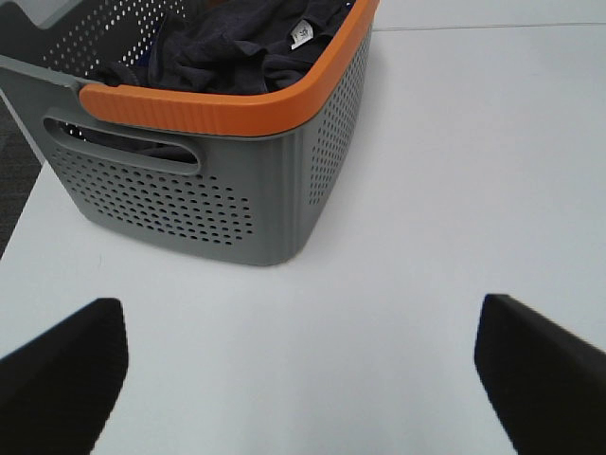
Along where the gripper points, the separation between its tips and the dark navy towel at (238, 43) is 16.3 inches.
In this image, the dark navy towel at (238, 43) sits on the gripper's left.
